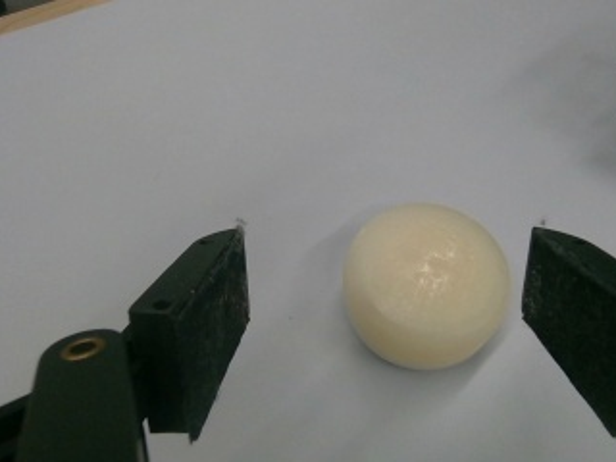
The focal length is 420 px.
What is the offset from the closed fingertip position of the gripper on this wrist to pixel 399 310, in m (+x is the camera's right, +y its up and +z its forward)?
(0.014, -0.021, 0.037)

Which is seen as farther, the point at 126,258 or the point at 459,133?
the point at 459,133

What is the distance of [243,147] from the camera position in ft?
0.811

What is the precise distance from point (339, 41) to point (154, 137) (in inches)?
6.05

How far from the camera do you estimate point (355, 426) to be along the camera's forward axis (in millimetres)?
158

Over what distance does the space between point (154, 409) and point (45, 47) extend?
328mm

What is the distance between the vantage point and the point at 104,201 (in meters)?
0.226

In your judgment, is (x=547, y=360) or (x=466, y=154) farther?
(x=466, y=154)

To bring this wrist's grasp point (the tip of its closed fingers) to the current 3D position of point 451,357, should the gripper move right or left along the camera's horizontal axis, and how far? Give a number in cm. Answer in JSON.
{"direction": "right", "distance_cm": 3.3}

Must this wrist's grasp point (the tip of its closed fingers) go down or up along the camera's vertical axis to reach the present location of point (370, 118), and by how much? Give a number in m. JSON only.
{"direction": "up", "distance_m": 0.078}

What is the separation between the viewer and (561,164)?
0.765 ft

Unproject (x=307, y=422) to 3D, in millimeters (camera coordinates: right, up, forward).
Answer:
(0, -73, 160)

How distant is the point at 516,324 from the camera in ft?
0.586

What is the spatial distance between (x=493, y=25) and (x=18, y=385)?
0.376m

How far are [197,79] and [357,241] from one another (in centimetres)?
18.2

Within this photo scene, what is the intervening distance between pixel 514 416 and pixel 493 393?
1.1cm

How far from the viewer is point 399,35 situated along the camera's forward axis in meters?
0.314

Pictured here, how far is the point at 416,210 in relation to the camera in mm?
173

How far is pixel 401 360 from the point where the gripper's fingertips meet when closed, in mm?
61

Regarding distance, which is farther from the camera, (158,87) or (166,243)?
(158,87)

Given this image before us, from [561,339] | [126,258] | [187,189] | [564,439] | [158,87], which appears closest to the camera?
[561,339]

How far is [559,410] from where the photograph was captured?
15.7 centimetres

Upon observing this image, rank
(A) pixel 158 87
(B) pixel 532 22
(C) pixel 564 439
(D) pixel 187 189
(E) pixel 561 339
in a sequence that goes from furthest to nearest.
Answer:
1. (B) pixel 532 22
2. (A) pixel 158 87
3. (D) pixel 187 189
4. (C) pixel 564 439
5. (E) pixel 561 339

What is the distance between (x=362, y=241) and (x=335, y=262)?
3.6cm

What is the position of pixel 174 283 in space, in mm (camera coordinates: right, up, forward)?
(-24, -10, 79)

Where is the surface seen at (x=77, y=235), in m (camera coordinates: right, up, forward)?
(-0.112, -0.002, 0.214)

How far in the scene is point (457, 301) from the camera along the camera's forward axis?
150 millimetres
